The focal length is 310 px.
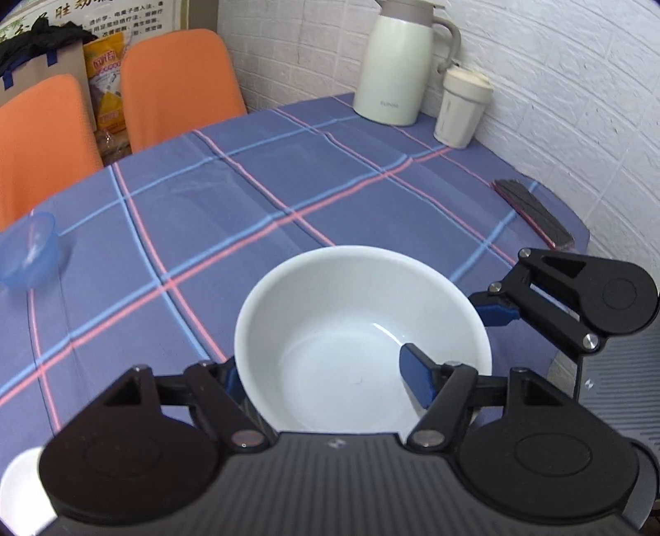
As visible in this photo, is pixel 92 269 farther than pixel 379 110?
No

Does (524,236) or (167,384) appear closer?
(167,384)

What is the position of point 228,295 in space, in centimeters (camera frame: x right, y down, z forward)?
(-9.4, 1.9, 24.4)

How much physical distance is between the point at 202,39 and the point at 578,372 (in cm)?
105.4

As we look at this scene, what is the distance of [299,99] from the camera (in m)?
0.83

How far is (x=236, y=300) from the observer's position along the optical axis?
0.24 metres

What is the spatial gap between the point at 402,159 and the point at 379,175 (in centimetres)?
6.7

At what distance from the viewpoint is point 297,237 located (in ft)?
0.98

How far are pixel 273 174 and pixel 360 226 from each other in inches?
5.38

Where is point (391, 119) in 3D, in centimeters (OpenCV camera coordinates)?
(9.2, -28.2, 50.8)

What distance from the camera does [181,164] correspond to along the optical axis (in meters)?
0.36

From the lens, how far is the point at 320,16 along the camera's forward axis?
0.60 metres

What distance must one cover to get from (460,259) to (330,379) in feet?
0.72

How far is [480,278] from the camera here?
0.30m

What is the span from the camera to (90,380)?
170 millimetres

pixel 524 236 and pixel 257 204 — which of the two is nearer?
pixel 257 204

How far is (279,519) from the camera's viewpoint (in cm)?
3.8

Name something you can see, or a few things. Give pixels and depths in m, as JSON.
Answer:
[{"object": "table", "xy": [248, 198], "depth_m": 0.327}]
